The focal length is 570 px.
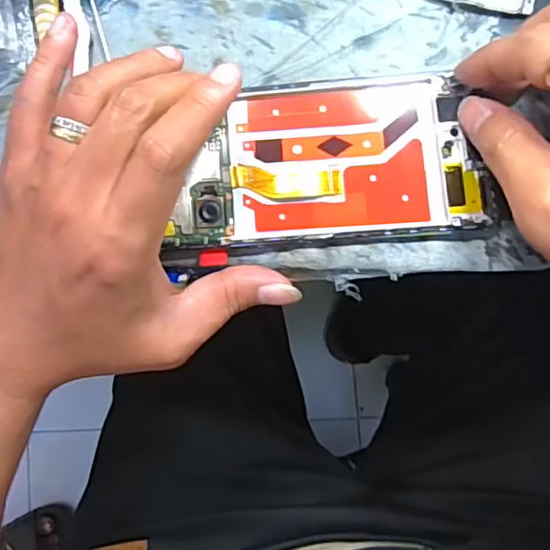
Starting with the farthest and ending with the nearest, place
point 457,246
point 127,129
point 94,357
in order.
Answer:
point 457,246 → point 94,357 → point 127,129

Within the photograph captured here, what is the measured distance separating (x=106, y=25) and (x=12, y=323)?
148 mm

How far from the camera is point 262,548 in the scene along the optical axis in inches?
18.04

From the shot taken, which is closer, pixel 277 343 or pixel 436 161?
pixel 436 161

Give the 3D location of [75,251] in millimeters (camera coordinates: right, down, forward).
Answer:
(-76, -10, 209)

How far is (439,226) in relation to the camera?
0.263 m

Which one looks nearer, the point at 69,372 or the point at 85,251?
the point at 85,251

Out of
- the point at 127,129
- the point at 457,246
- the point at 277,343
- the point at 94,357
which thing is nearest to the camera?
the point at 127,129

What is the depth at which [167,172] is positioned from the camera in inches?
7.68

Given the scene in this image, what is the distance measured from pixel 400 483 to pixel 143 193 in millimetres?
430

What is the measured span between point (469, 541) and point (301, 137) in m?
0.339

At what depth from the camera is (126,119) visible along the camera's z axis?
0.200 metres

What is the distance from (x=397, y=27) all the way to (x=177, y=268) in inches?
6.22

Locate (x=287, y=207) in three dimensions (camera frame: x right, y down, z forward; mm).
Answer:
(5, -33, 263)

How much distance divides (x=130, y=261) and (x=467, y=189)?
0.156m

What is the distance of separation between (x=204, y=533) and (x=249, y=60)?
13.83 inches

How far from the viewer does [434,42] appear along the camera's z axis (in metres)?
0.262

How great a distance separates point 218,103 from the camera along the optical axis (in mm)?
200

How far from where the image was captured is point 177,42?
262 mm

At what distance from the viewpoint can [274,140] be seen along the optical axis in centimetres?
26.3

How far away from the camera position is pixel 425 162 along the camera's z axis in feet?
0.866

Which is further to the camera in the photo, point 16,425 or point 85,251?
point 16,425

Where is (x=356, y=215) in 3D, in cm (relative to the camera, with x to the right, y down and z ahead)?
(3.6, -2.9, 26.5)
